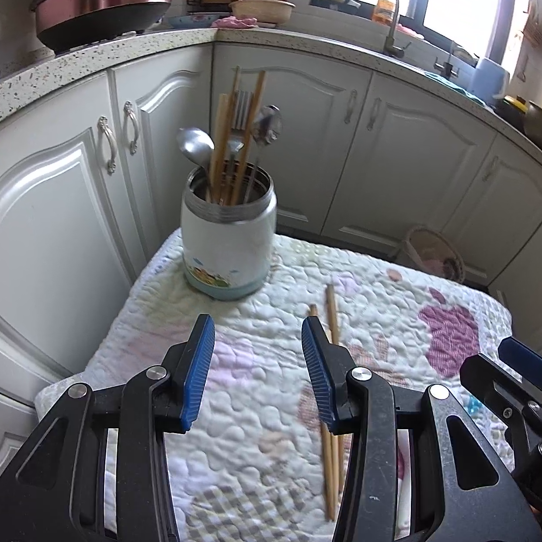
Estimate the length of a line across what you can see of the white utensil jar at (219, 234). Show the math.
Real size ~ 9.2 cm
Endpoints: (182, 234), (274, 234)
Size in the image = 274 - 182 = 92 px
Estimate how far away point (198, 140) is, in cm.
25.5
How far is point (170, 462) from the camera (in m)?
0.184
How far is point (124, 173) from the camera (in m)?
0.456
